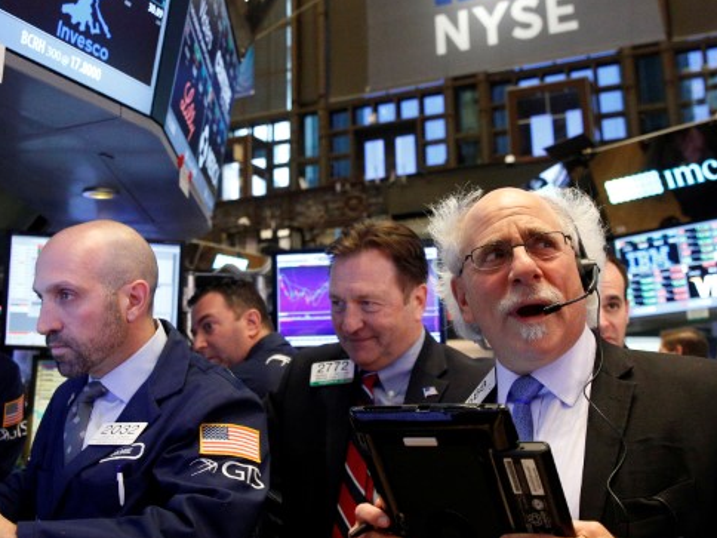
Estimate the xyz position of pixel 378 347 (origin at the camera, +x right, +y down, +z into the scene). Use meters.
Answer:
(0.06, 0.23, 2.40)

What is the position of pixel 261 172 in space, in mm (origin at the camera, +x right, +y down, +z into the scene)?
(-1765, -1755, 14946)

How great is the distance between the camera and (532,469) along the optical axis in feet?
3.42

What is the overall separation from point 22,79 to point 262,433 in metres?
1.32

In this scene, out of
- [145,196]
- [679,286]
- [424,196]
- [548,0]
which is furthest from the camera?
[424,196]

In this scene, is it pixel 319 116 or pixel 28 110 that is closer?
pixel 28 110

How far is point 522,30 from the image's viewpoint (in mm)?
6563

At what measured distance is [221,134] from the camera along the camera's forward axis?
4.10 metres

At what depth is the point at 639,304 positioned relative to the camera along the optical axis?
18.4 feet

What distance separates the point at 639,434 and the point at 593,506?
146 mm

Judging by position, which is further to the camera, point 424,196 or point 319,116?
point 319,116

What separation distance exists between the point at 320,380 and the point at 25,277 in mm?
1670

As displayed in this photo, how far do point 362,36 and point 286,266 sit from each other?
11.1 meters

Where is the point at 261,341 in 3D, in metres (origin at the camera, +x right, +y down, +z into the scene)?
(-0.38, 0.29, 3.26)

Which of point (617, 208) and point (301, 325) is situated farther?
point (617, 208)

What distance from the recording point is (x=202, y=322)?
11.7ft

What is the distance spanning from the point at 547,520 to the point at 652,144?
16.1 ft

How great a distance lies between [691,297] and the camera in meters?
5.37

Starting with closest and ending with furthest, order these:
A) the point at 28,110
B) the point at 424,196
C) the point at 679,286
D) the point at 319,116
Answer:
the point at 28,110
the point at 679,286
the point at 424,196
the point at 319,116

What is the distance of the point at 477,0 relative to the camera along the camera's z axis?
22.9 feet

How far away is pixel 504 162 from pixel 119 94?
371 inches

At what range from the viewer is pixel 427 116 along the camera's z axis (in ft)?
45.9

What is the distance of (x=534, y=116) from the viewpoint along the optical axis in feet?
38.9
